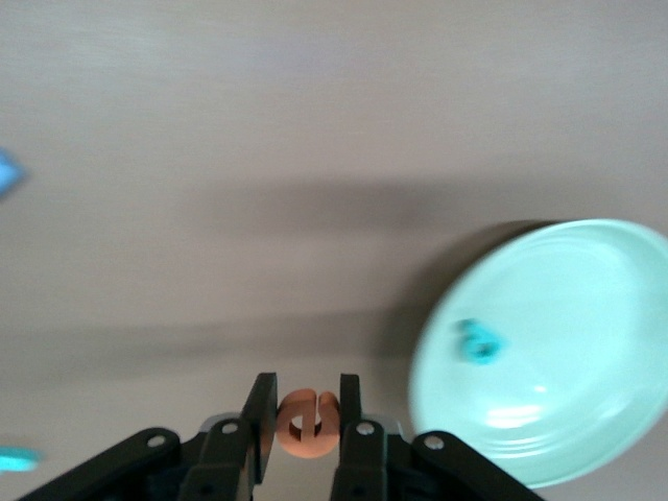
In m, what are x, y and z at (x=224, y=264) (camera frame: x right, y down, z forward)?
(-0.065, 0.007, 0.234)

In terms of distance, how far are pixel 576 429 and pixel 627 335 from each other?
0.080 meters

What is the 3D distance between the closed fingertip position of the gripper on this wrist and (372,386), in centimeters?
11.8

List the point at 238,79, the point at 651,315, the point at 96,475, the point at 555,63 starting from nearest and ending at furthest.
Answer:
the point at 96,475, the point at 238,79, the point at 555,63, the point at 651,315

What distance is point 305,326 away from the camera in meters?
0.252

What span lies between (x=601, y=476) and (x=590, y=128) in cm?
28.4

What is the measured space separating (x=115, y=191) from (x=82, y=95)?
0.049m

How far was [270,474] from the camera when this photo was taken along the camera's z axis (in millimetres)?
281

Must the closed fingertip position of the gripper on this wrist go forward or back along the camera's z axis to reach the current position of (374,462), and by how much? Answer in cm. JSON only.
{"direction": "back", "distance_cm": 6.2}

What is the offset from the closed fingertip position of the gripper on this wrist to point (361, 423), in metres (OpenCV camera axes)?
(0.018, -0.009, -0.044)

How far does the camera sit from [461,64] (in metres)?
0.222

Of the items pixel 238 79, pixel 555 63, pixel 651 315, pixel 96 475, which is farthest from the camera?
pixel 651 315

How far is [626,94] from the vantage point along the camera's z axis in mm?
241

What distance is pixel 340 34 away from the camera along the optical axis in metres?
0.208

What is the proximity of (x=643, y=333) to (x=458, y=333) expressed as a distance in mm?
141

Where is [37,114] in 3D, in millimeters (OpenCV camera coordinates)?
(-148, -68, 197)

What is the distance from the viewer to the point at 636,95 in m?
0.243

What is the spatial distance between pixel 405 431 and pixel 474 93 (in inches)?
9.00

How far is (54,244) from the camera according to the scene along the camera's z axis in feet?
0.709

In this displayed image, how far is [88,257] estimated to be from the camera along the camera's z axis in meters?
0.221

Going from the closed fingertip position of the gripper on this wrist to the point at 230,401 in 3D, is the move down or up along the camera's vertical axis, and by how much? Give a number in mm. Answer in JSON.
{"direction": "down", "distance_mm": 37}

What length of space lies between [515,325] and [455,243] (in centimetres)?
7.3

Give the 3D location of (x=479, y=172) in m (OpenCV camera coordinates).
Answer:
(0.086, -0.048, 0.241)

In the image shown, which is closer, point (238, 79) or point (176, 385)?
point (238, 79)

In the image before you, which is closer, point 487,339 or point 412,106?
point 412,106

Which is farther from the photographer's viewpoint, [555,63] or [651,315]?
[651,315]

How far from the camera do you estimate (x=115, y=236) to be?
8.65 inches
